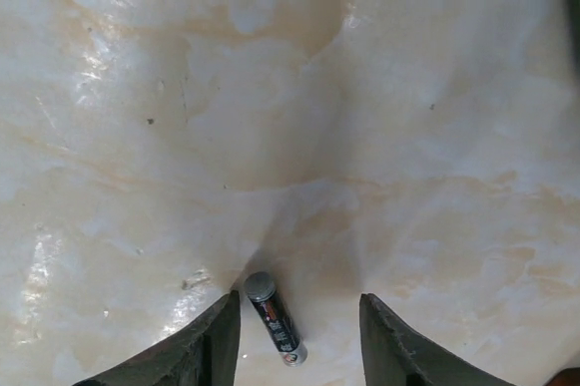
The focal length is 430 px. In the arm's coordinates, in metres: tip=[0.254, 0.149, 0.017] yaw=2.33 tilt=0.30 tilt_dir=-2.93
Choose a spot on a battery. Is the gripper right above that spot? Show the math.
Battery: at (262, 293)
Where the gripper would land: (297, 293)
Offset right in the picture ≈ -0.012 m
Offset up in the picture ≈ 0.005 m
Picture right, in the arm's axes = (cos(yaw), sin(yaw)) = (cos(2.33), sin(2.33)) = (-0.688, 0.725)
Picture up, in the arm's axes = (-sin(yaw), cos(yaw)) = (-0.725, -0.688)
Move = offset right * picture right + offset up * picture up = -0.012 * (-0.688, 0.725) + 0.005 * (-0.725, -0.688) = (0.005, -0.012) m
Goal = tip + move = (0.254, 0.149) + (0.005, -0.012) = (0.259, 0.137) m
Length of the move = sqrt(0.005^2 + (-0.012)^2) = 0.013 m
Lined up (within 0.02 m)? 0.013 < 0.02, so yes
